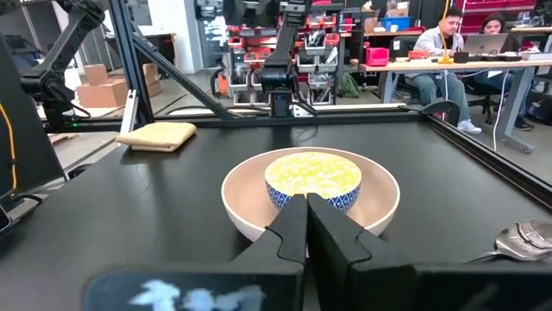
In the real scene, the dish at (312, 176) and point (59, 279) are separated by 0.29 m, point to point.
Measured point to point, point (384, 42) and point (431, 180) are 3.30 m apart.
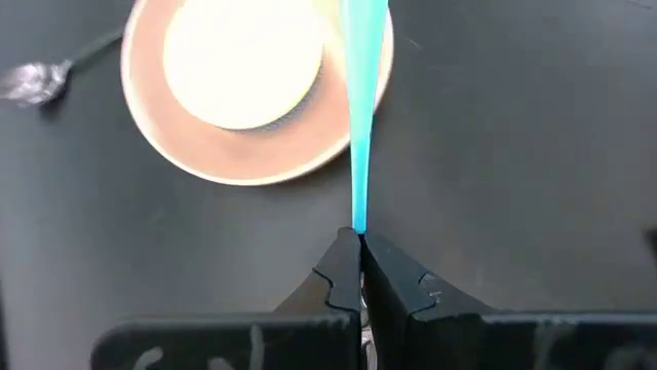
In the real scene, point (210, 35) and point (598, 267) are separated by 0.35 m, point to point.
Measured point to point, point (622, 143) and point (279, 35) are 0.29 m apart.
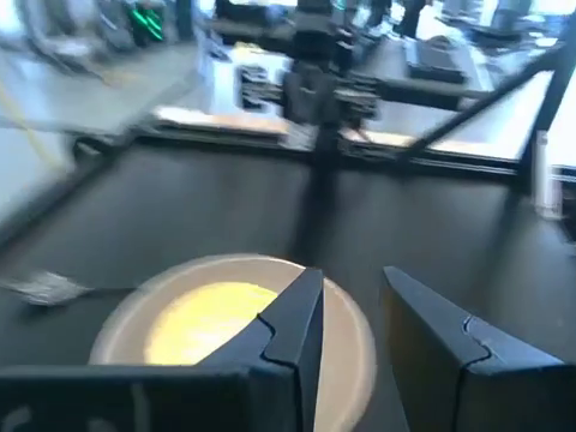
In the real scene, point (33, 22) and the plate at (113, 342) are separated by 4.99 m, point to point.
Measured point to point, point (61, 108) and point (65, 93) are 0.39 m apart.
